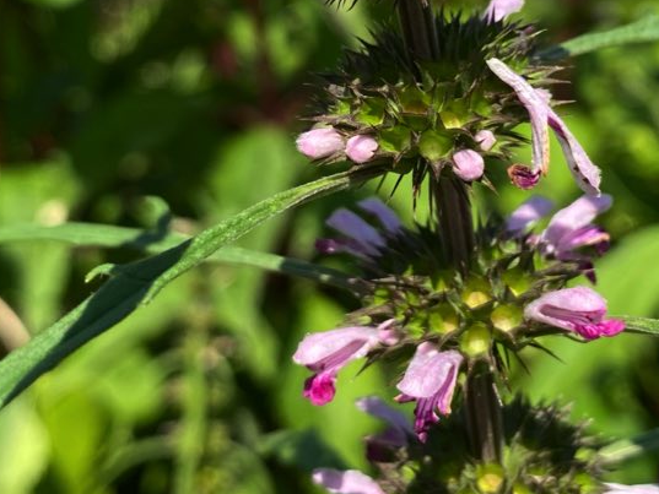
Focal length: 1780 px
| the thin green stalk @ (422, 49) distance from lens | 15 centimetres |
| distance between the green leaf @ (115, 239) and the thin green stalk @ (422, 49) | 3 centimetres |
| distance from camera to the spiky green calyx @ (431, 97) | 15 centimetres |
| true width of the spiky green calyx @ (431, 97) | 2 centimetres |
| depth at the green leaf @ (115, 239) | 16 centimetres |
